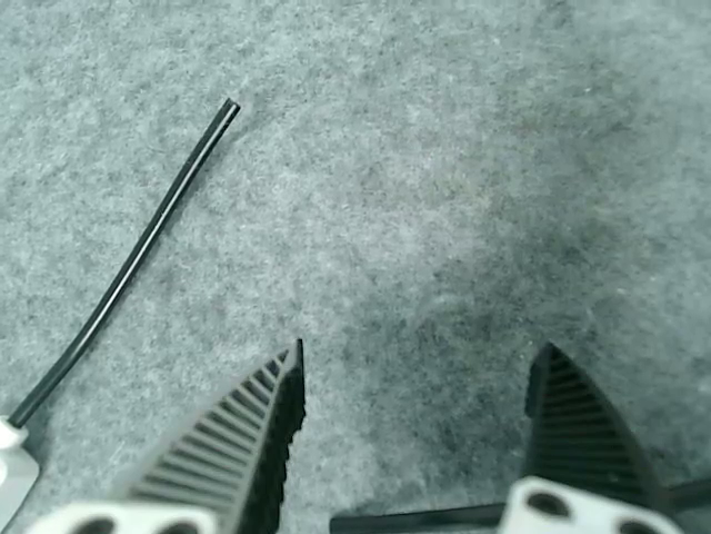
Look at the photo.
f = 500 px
I'd like the distance from the camera to the surface at (280, 260). [inches] Answer: 7.1
Check the photo: how much farther is the surface at (116, 30) than the surface at (657, 124), in inches? Answer: 2.1
checking depth order, the surface at (51, 320) or the surface at (541, 193) nearer the camera? Answer: surface at (541, 193)
In this picture, how far from the camera is the surface at (424, 302), in inches? Answer: 6.6
